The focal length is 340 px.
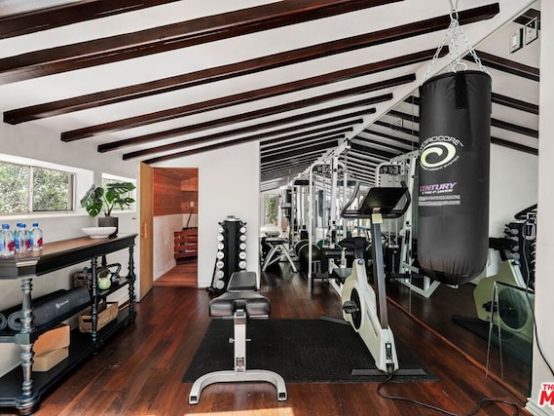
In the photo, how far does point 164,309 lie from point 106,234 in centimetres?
149

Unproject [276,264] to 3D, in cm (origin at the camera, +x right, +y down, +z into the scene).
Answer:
(-2, 127, 766)

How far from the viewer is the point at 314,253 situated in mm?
6387

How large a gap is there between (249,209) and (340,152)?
2097mm

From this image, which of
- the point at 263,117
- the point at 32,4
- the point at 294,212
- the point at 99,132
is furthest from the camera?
the point at 294,212

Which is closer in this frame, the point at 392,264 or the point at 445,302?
the point at 445,302

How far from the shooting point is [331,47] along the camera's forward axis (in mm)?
2688

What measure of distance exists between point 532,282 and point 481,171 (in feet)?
4.12

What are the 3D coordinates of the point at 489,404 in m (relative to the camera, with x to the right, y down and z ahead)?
(1.42, 1.32, 2.29)

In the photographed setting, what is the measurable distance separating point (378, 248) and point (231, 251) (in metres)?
2.79

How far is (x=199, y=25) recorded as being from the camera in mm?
1906

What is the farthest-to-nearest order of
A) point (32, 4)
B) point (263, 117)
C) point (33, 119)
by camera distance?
1. point (263, 117)
2. point (33, 119)
3. point (32, 4)

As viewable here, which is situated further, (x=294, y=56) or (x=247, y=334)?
(x=247, y=334)

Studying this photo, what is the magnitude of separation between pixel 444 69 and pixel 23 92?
12.1 feet

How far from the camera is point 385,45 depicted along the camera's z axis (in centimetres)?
300

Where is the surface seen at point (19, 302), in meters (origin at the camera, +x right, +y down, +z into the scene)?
(-2.05, 0.75, 2.69)

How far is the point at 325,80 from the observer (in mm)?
3360

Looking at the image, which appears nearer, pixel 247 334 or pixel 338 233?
pixel 247 334

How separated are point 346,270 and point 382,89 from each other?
2.46 m

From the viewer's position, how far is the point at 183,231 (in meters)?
7.60

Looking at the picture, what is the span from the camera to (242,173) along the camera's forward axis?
553 centimetres

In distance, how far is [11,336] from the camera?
2207 millimetres

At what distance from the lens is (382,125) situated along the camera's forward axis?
17.0ft
